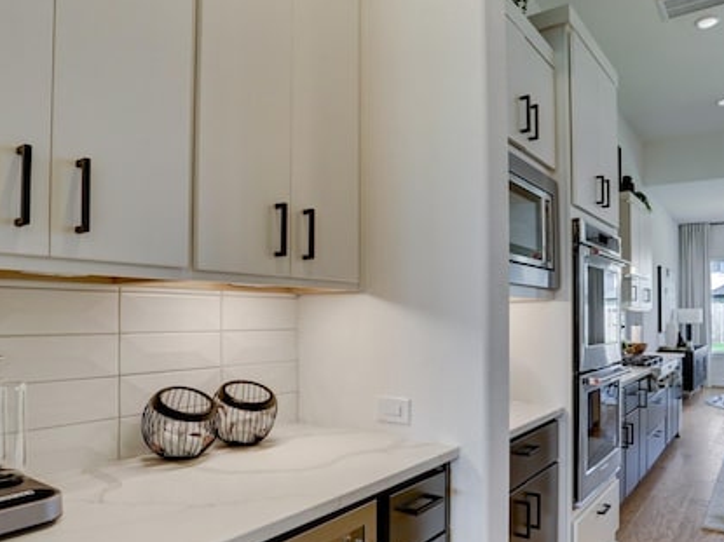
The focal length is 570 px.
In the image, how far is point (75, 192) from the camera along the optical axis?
1.16 m

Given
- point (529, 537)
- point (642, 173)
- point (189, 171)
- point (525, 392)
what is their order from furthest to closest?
point (642, 173), point (525, 392), point (529, 537), point (189, 171)

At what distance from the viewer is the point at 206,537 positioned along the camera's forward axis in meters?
0.98

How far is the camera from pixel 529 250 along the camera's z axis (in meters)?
2.21

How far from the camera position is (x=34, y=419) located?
1351mm

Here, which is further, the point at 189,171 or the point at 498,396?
the point at 498,396

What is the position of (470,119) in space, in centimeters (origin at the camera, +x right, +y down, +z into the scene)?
(33, -45, 173)

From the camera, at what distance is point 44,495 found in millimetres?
1038

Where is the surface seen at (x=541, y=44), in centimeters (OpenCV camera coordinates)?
(75, -94, 241)

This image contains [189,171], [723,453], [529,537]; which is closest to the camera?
[189,171]

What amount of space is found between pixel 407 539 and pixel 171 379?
0.81 meters

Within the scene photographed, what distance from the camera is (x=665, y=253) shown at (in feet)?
26.7

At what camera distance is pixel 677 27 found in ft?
13.3

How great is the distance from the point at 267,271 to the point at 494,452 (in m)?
0.86

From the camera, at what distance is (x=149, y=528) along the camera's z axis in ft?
3.36

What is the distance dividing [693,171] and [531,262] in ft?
17.4

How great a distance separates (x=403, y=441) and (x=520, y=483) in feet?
1.83

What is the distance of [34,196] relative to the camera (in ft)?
3.58

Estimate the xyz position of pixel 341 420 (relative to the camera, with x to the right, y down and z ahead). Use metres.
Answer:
(-0.07, 0.52, 1.92)

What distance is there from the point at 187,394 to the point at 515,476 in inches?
45.0

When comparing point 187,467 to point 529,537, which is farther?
point 529,537

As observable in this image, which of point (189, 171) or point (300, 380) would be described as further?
point (300, 380)

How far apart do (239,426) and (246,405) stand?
6 centimetres
